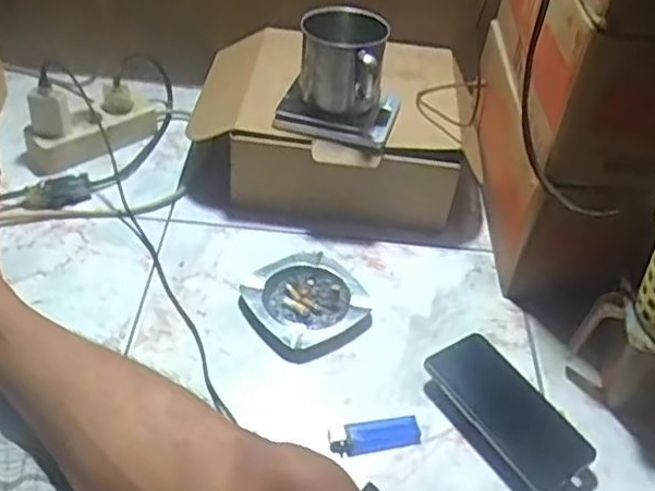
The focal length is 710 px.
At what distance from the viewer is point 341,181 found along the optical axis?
776 millimetres

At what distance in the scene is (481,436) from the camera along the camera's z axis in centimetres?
62.5

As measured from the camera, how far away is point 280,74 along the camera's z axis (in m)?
0.827

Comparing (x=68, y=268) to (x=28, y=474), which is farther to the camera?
(x=68, y=268)

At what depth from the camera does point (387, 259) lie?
790 mm

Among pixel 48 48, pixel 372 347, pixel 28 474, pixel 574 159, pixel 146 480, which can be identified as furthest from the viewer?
pixel 48 48

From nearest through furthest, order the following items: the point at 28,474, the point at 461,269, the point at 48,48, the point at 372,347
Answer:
the point at 28,474, the point at 372,347, the point at 461,269, the point at 48,48

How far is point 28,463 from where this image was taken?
56.0 cm

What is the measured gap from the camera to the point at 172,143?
90.5cm

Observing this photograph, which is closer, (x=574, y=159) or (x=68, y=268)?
(x=574, y=159)

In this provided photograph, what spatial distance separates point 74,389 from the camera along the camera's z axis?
55.7 cm

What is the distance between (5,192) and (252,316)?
35.2 cm

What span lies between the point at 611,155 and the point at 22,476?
55.5 centimetres

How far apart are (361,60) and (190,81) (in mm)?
321

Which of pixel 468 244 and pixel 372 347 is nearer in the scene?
pixel 372 347

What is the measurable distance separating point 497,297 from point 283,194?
0.862 ft

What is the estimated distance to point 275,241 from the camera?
2.621 ft

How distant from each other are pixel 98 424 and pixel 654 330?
46.0cm

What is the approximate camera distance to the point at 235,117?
0.774 m

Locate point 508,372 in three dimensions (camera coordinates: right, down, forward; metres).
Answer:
(0.167, 0.118, 0.658)

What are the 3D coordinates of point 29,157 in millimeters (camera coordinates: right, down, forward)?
(-358, -106, 855)

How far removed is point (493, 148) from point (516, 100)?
8.8 cm

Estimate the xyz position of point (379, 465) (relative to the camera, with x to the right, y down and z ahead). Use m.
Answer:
(0.045, 0.190, 0.614)
